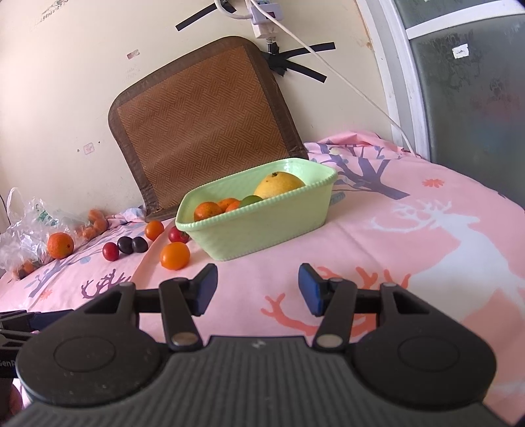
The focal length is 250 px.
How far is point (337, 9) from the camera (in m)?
0.41
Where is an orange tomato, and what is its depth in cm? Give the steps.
Pixel: (176, 254)
Edges: (175, 242), (175, 270)
Apparent size = 270 - 242 = 28 px
Real size ~ 3.0 cm
Depth = focal length * real size / apparent size = 250 * 3.0 / 28 = 26.8 cm
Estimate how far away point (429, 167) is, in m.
0.30
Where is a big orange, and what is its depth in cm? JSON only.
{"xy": [61, 245], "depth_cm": 41.4}
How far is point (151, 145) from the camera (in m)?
0.51
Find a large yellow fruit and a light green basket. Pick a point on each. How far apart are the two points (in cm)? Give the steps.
Large yellow fruit: pixel (278, 183), depth ~ 24.5 cm
Light green basket: pixel (263, 224), depth ~ 22.6 cm
Gap in the image plane ~ 4.3 cm
Depth gap = 24.5 - 22.6 = 1.9 cm
Distance = sqrt(gap in the image plane**2 + depth gap**2) = sqrt(4.3**2 + 1.9**2) = 4.7 cm
